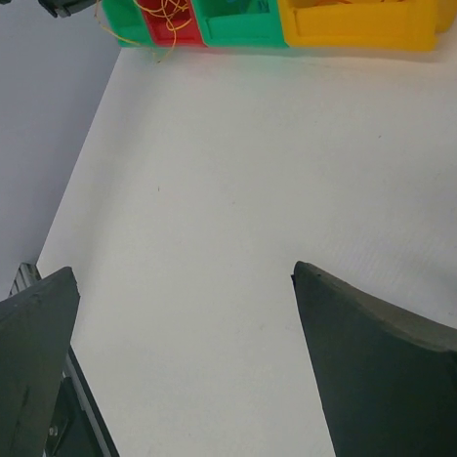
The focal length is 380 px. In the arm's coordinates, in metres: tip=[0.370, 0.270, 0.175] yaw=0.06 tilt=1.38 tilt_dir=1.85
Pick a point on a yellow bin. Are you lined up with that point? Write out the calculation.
Yellow bin: pixel (319, 17)
Where the gripper would land if lowered straight down: (371, 316)
Error right in the picture ≈ 0.026 m, ignoring height (the point only appears left of the landing spot because of the viewpoint)
Error up in the picture ≈ 0.209 m
Picture right, in the arm's axes = (cos(yaw), sin(yaw)) = (cos(0.06), sin(0.06)) = (0.998, 0.060)
Picture up, in the arm's axes = (-sin(yaw), cos(yaw)) = (-0.060, 0.998)
Move = error right × picture right + error up × picture up = 0.026 × (0.998, 0.060) + 0.209 × (-0.060, 0.998) = (0.013, 0.210) m
Goal = tip + move = (0.370, 0.270) + (0.013, 0.210) = (0.383, 0.480) m
Distance to move = √(0.013² + 0.210²) = 0.210 m
Lined up (within 0.02 m)? 0.210 ≥ 0.02, so no
